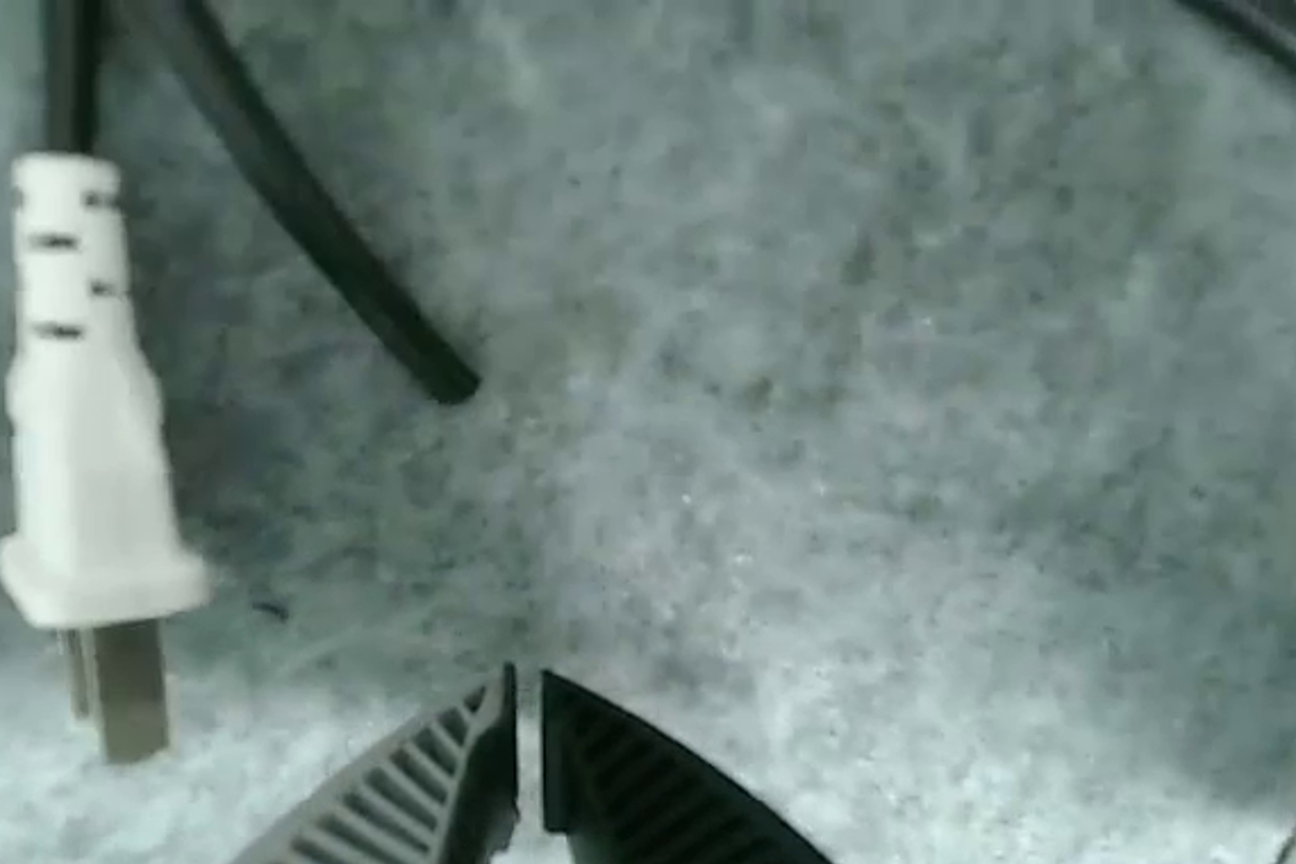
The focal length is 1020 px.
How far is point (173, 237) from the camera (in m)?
0.096
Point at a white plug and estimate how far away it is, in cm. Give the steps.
Pixel: (96, 558)
Edge pixels: (14, 177), (127, 678)
Size in pixels = sqrt((127 - 14)^2 + (678 - 177)^2) = 514 px
Actual size: about 4.6 cm
Depth = focal length * actual size / size in pixels = 1020 * 4.6 / 514 = 9.1 cm
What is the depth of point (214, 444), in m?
0.104
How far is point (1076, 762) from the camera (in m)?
0.149
